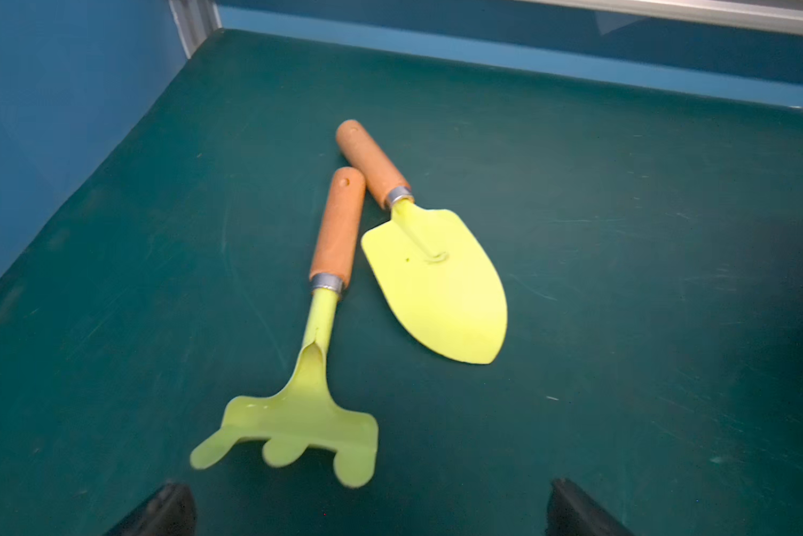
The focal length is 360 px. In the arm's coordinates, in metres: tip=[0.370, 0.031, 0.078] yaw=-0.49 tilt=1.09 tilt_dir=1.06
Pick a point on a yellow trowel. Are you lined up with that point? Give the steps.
Yellow trowel: at (436, 279)
Spot straight below the gripper: (365, 510)
Offset right in the picture ≈ 0.038 m
Offset up in the picture ≈ 0.102 m
Picture right, in the arm's axes = (cos(yaw), sin(yaw)) = (cos(-0.49), sin(-0.49)) = (0.882, -0.471)
Picture up, in the arm's axes = (-sin(yaw), cos(yaw)) = (0.471, 0.882)
Move = offset right * picture right + offset up * picture up = 0.038 * (0.882, -0.471) + 0.102 * (0.471, 0.882) = (0.082, 0.072) m
New position = tip + move = (0.370, 0.031) + (0.082, 0.072) = (0.452, 0.103) m
Distance to move = sqrt(0.082^2 + 0.072^2) = 0.109 m
Lined up (within 0.02 m)? 0.109 >= 0.02, so no
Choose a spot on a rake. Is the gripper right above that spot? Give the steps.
Rake: at (309, 394)
Spot straight below the gripper: (365, 510)
Offset right in the picture ≈ -0.025 m
Offset up in the picture ≈ 0.041 m
Picture right, in the arm's axes = (cos(yaw), sin(yaw)) = (cos(-0.49), sin(-0.49)) = (0.882, -0.471)
Picture up, in the arm's axes = (-sin(yaw), cos(yaw)) = (0.471, 0.882)
Move = offset right * picture right + offset up * picture up = -0.025 * (0.882, -0.471) + 0.041 * (0.471, 0.882) = (-0.003, 0.048) m
New position = tip + move = (0.370, 0.031) + (-0.003, 0.048) = (0.367, 0.079) m
Distance to move = sqrt((-0.003)^2 + 0.048^2) = 0.048 m
Lined up (within 0.02 m)? 0.048 >= 0.02, so no
